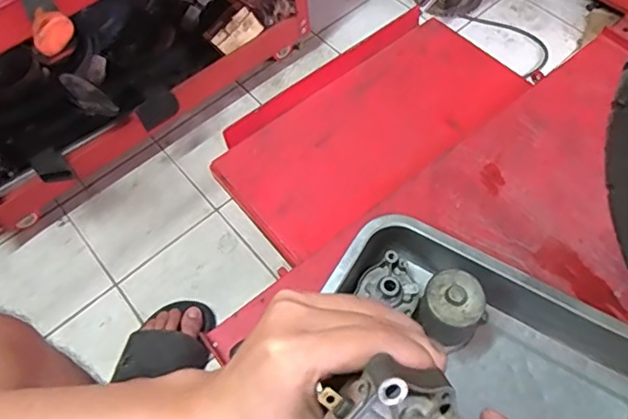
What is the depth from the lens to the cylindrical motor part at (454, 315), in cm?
48.7
